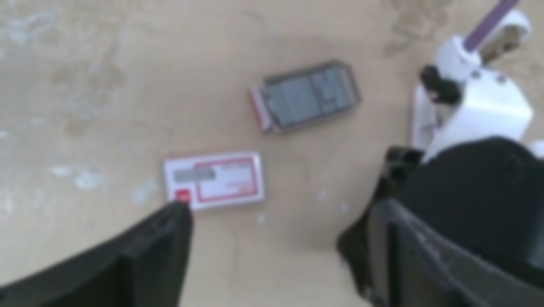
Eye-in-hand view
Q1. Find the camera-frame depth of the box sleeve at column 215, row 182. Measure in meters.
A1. The camera is 0.34 m from the box sleeve at column 215, row 182.

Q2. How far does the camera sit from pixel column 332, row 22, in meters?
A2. Roughly 0.40 m from the viewpoint.

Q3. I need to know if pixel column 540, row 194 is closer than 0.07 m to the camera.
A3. no

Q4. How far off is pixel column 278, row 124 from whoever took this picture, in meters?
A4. The camera is 0.37 m from pixel column 278, row 124.

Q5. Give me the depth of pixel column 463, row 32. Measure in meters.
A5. It's roughly 0.45 m from the lens.

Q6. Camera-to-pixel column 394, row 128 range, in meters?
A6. About 0.41 m.

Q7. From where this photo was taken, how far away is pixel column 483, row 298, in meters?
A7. Estimated at 0.07 m.

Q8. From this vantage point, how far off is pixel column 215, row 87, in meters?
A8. Somewhere near 0.36 m.

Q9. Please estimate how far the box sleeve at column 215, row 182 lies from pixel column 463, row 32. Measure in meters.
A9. roughly 0.29 m

